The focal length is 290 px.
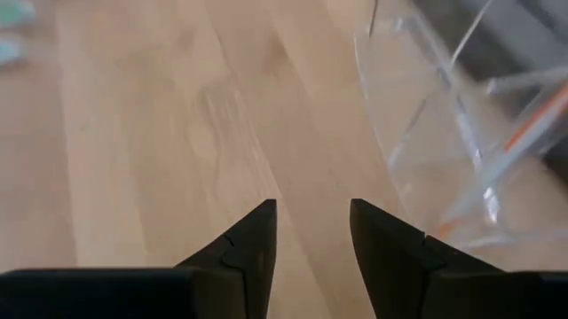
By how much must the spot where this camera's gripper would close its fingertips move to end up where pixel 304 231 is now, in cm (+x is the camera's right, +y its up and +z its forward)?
(0.2, -2.5, 6.8)

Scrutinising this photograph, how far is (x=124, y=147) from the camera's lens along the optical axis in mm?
214

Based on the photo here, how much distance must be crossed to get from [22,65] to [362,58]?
0.990ft

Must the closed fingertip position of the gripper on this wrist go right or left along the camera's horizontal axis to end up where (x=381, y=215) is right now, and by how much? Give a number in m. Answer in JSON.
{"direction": "right", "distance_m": 0.019}

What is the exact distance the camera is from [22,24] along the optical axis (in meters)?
0.281

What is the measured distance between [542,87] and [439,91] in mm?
67

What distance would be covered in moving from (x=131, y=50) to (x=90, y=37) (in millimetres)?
50

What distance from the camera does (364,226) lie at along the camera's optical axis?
0.090 m

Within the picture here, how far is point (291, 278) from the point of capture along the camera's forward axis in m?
0.167

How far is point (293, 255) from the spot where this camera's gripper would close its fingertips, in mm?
74

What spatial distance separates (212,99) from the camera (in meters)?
0.222

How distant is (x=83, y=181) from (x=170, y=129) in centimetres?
7.2

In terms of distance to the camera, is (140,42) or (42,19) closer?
(140,42)

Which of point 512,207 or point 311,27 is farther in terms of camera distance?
point 311,27

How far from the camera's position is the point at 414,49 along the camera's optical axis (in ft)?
0.721

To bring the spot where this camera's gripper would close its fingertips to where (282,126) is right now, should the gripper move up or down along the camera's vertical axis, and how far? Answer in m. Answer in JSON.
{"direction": "up", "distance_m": 0.044}

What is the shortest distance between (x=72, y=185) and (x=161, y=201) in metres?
0.073

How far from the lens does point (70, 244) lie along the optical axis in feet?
0.624

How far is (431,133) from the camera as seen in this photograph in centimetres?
19.1

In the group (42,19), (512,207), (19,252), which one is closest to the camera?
(512,207)

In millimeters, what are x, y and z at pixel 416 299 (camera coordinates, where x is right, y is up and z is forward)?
(29, -30, 62)

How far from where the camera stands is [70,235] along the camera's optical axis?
0.632ft

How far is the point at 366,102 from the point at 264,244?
0.158 m

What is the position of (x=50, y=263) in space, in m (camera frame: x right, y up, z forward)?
(-0.154, -0.067, 0.186)

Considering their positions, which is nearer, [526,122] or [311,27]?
[526,122]

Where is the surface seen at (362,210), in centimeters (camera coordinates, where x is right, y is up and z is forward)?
(2.5, -1.6, 9.3)

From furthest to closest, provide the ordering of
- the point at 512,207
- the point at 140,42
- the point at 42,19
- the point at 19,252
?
1. the point at 42,19
2. the point at 140,42
3. the point at 19,252
4. the point at 512,207
